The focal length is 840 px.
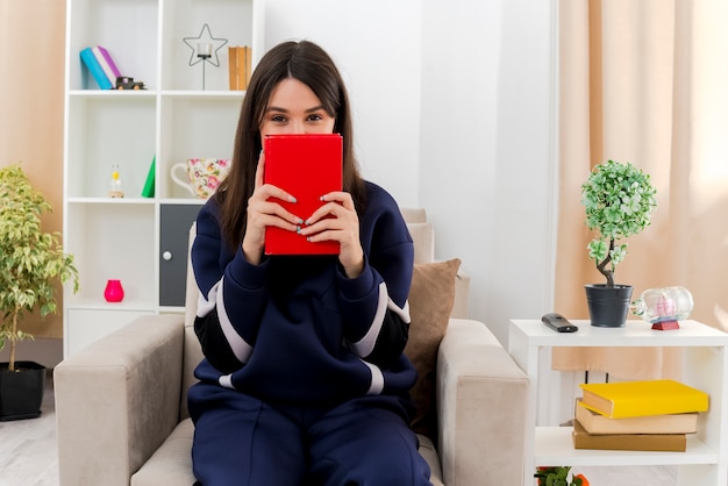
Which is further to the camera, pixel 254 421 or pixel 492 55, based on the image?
pixel 492 55

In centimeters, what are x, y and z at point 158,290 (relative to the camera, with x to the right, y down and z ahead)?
(-72, 16, 293)

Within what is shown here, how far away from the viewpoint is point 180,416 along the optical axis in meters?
1.79

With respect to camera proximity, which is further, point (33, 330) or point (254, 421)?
point (33, 330)

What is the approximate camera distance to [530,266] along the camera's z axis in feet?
9.18

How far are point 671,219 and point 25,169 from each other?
2.35 metres

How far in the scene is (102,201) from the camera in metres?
2.98

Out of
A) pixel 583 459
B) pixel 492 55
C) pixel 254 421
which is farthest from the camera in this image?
pixel 492 55

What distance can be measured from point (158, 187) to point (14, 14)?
927mm

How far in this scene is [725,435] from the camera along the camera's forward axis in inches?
66.5

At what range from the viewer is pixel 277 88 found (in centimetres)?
153

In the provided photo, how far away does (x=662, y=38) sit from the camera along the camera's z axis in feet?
8.03

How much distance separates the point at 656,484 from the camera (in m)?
2.39

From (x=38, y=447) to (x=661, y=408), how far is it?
1905mm

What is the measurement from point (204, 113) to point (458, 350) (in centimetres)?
188

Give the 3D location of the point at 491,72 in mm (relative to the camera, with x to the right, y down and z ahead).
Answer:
(447, -598, 2934)

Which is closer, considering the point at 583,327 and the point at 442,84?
the point at 583,327

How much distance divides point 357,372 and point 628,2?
1.60m

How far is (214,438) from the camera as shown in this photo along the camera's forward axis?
1384 mm

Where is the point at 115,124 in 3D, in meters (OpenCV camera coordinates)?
(-0.96, -0.45, 3.22)

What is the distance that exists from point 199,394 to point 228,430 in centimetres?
15

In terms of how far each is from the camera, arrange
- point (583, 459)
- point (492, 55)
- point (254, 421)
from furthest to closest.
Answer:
point (492, 55), point (583, 459), point (254, 421)

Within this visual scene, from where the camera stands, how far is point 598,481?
240 centimetres
